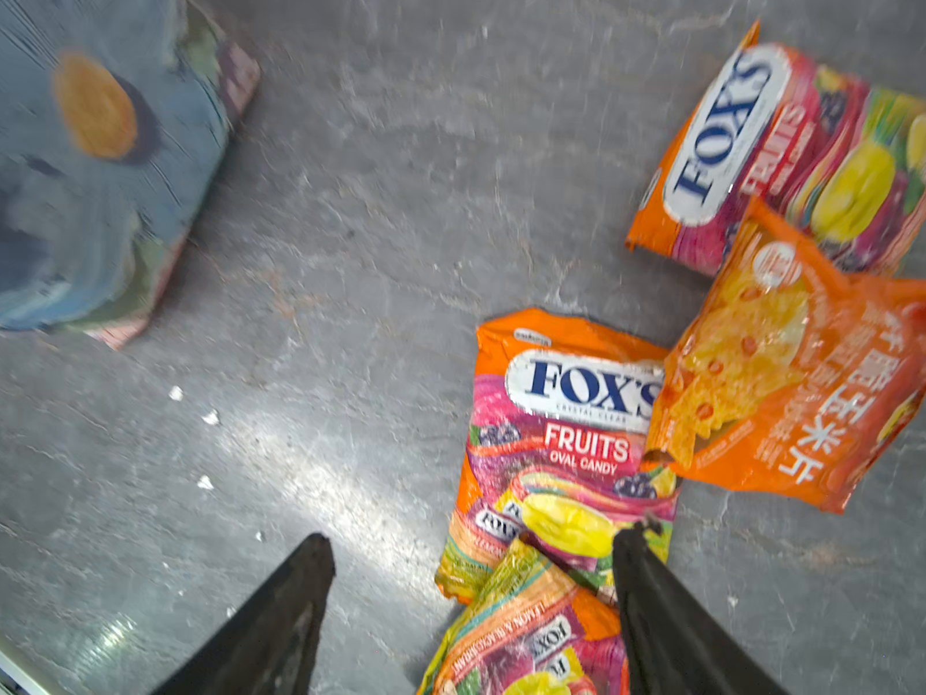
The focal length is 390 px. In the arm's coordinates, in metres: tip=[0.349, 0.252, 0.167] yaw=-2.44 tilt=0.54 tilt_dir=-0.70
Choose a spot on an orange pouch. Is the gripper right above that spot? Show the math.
Orange pouch: at (799, 386)
Going straight down, the gripper lands at: (486, 444)
Gap right in the image ≈ 0.153 m
Gap up in the image ≈ 0.032 m
Image right, in the arm's axes = (cos(yaw), sin(yaw)) = (cos(-2.44), sin(-2.44)) = (-0.764, -0.645)
Image up, in the arm's axes = (-sin(yaw), cos(yaw)) = (0.645, -0.764)
Move = gap right · image right + gap up · image up = 0.153 · (-0.764, -0.645) + 0.032 · (0.645, -0.764) = (-0.096, -0.123) m
Goal = tip + move = (0.349, 0.252) + (-0.096, -0.123) = (0.253, 0.129) m
Distance to move = √((-0.096)² + (-0.123)²) = 0.156 m
Lined up (within 0.02 m)? 0.156 ≥ 0.02, so no
